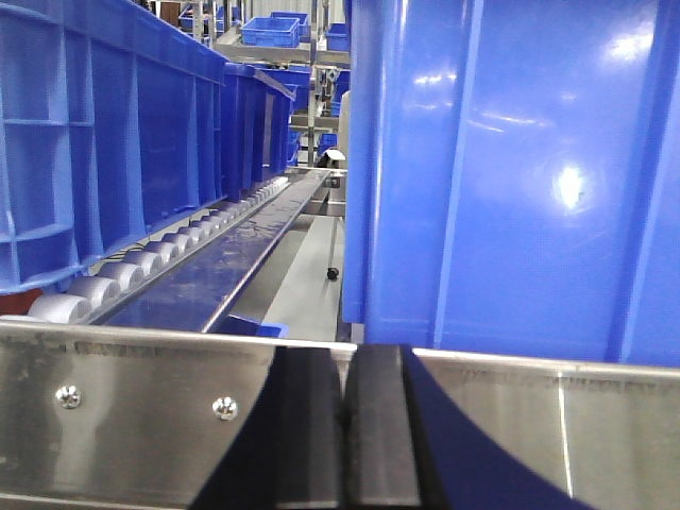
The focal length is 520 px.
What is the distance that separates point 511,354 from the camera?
8.75 inches

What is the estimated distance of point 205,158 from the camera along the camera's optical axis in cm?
55.2

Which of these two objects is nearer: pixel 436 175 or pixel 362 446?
pixel 362 446

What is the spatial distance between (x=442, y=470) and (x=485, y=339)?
0.166m

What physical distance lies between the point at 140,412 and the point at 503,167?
177mm

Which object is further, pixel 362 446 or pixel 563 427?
pixel 563 427

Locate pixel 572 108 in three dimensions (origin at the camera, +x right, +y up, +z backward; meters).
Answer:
(0.092, 0.051, -0.206)

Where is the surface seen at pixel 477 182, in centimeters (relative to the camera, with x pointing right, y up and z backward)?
(5.7, 2.3, -21.4)

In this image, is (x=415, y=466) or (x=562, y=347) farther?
(x=562, y=347)

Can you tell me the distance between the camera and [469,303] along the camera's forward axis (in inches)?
8.90

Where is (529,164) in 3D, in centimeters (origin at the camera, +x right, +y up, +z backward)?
(7.8, 3.0, -21.1)

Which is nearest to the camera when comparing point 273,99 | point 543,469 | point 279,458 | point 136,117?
point 279,458

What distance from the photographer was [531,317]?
22.6cm

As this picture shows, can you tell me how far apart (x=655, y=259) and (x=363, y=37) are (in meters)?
0.150

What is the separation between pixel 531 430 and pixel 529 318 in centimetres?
4.6

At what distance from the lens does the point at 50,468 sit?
0.205 meters

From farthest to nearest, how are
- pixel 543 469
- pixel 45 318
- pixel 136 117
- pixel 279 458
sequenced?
pixel 136 117 → pixel 45 318 → pixel 543 469 → pixel 279 458

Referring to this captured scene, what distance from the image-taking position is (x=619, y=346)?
8.58 inches

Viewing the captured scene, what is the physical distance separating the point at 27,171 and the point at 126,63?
123 millimetres

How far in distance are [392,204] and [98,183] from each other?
0.200 meters

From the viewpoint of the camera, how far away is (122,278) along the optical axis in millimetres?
331

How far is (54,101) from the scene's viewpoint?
0.873 ft

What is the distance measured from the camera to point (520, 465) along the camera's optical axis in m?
0.073
